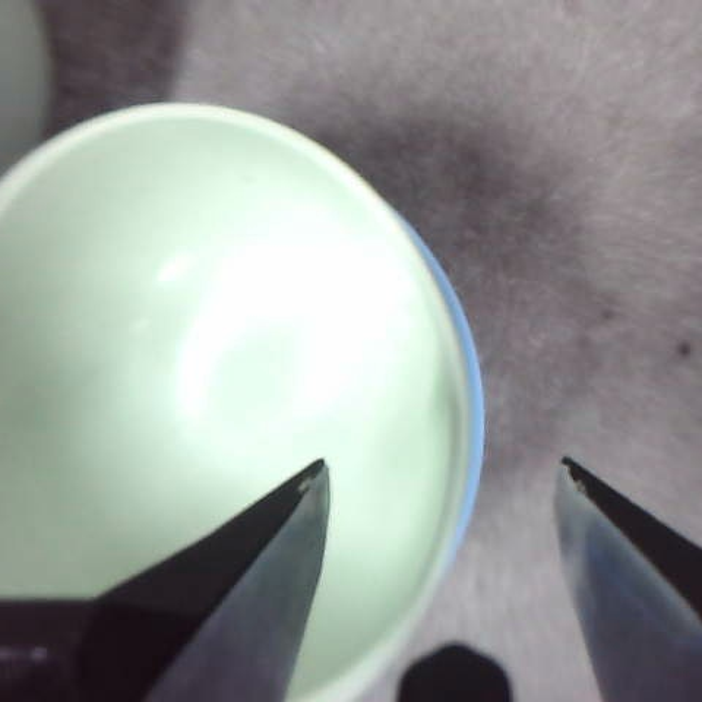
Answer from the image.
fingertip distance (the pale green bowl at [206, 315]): 105 millimetres
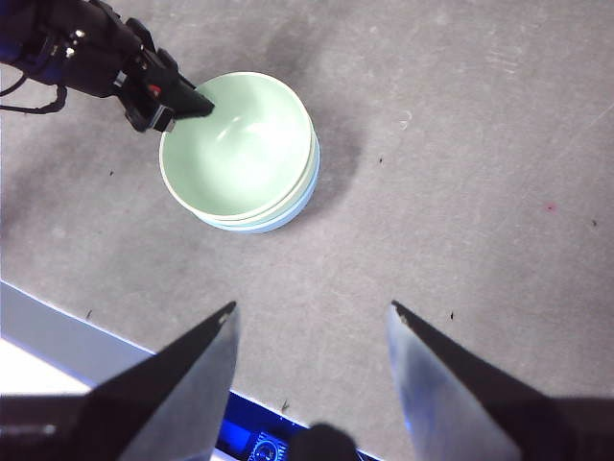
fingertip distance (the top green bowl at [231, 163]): 323 millimetres
